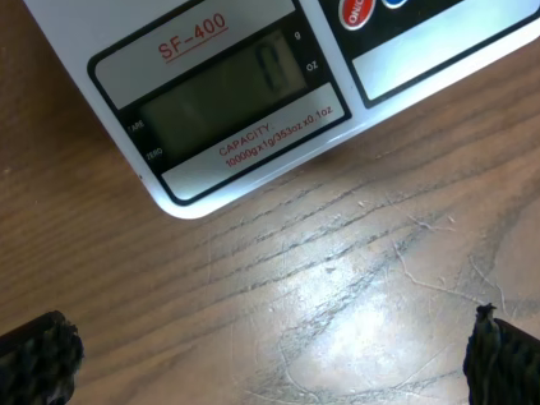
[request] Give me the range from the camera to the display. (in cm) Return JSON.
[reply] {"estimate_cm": 13.6}
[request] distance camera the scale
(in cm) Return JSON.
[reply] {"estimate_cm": 13.2}
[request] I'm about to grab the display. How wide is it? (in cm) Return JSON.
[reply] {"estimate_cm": 2.1}
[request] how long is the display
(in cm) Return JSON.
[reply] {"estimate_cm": 5.2}
